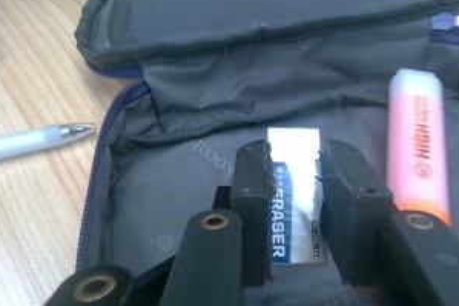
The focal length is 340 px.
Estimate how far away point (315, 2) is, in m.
0.182
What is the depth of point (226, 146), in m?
0.167
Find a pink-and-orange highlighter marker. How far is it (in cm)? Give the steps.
Location: (418, 149)
Edge pixels: (386, 150), (445, 146)
Apparent span = √((445 − 386)² + (150 − 146)²) = 59 px
Real span ≈ 2.6 cm
Depth = focal length × real span / apparent span = 340 × 2.6 / 59 = 15.0 cm
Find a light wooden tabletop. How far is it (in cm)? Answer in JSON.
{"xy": [3, 225], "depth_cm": 15.4}
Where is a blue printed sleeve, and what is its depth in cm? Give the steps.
Location: (292, 188)
Edge pixels: (280, 163), (280, 262)
Apparent span = 262 − 163 = 99 px
Real span ≈ 2.8 cm
Depth = focal length × real span / apparent span = 340 × 2.8 / 99 = 9.6 cm
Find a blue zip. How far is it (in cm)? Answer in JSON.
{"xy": [171, 126], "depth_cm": 17.2}
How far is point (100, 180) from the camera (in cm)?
13.0
